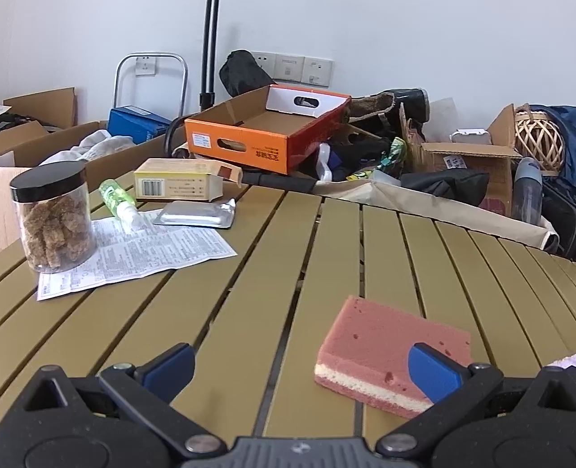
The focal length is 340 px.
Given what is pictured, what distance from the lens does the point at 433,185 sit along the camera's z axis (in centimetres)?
52.8

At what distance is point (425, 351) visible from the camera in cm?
11.8

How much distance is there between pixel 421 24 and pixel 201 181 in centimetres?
85.8

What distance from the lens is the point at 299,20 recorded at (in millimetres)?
891

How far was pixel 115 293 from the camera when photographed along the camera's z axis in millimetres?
268

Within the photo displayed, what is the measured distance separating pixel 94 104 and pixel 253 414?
132.9cm

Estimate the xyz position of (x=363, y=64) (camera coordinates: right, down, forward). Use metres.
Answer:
(0.224, -0.524, 0.917)

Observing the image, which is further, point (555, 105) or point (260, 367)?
point (555, 105)

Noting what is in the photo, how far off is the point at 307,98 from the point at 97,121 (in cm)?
82.2

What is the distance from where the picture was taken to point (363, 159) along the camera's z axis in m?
0.63

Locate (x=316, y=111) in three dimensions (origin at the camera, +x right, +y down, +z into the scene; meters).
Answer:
(0.070, -0.309, 0.806)

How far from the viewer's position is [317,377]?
0.20 meters

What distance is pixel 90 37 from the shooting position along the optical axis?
0.97 m

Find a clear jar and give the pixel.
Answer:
(53, 219)

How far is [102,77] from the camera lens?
1039 millimetres

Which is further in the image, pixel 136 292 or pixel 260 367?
pixel 136 292

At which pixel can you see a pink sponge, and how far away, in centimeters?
(390, 359), 19.2 centimeters

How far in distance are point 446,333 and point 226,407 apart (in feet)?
0.53

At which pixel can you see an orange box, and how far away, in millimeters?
[259, 138], 550 millimeters

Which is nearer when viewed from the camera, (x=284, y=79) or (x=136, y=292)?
(x=136, y=292)
